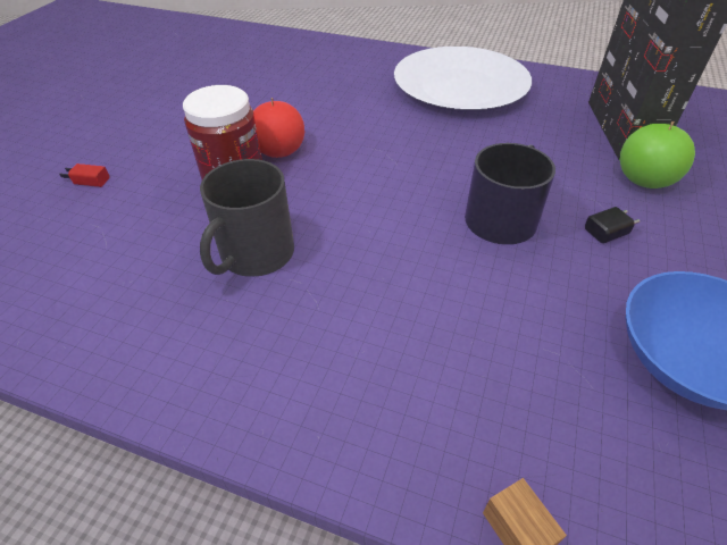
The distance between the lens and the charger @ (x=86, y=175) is 64.6 centimetres.
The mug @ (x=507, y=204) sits 53.9 centimetres from the camera.
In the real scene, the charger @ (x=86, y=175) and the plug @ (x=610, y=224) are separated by 64.5 centimetres, point to point.
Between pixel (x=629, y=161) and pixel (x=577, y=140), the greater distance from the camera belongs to pixel (x=577, y=140).
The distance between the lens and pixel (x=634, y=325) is 47.2 centimetres.
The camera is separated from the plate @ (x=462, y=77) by 85.5 centimetres.
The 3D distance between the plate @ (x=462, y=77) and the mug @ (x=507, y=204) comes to 41.0 centimetres.
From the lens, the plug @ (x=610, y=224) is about 56.8 centimetres away.
